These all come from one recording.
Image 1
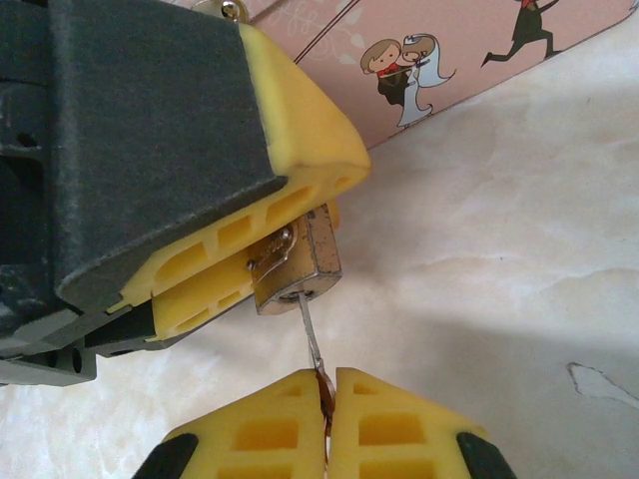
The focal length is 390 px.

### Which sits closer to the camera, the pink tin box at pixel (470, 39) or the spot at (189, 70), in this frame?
spot at (189, 70)

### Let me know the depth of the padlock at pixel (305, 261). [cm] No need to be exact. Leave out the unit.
9

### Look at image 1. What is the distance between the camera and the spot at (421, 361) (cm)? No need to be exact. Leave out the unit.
12

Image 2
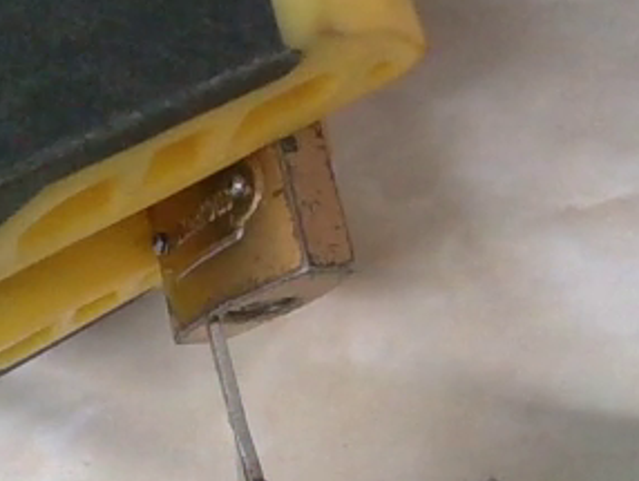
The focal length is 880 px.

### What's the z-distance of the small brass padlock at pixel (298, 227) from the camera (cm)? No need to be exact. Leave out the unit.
10

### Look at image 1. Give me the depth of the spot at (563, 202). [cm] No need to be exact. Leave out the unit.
12

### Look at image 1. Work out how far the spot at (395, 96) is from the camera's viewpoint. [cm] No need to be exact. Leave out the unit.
14

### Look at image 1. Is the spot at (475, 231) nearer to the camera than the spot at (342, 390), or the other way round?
spot at (342, 390)

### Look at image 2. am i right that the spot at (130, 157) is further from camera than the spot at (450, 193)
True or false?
False

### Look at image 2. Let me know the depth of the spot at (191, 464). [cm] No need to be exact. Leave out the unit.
14

